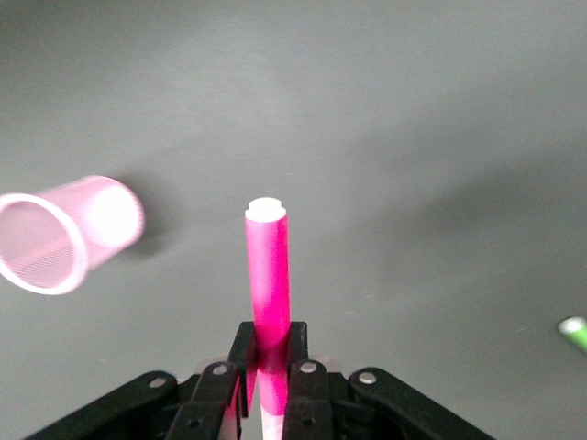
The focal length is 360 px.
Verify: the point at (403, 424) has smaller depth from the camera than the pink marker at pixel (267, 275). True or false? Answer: True.
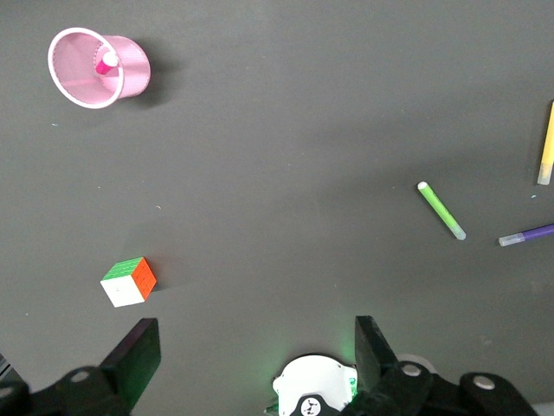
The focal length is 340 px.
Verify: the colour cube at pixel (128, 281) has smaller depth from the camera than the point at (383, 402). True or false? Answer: False.
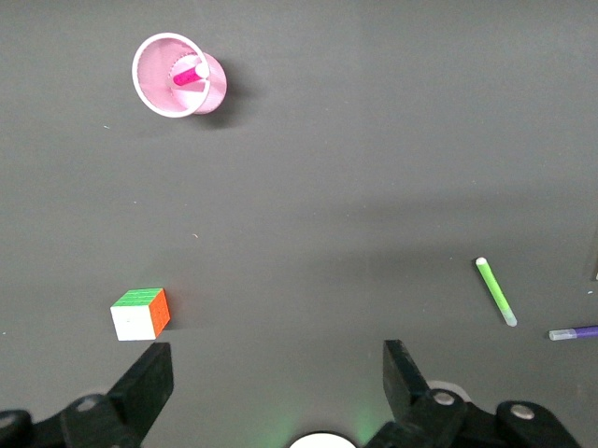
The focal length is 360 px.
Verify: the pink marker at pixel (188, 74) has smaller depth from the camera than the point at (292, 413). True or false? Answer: True.
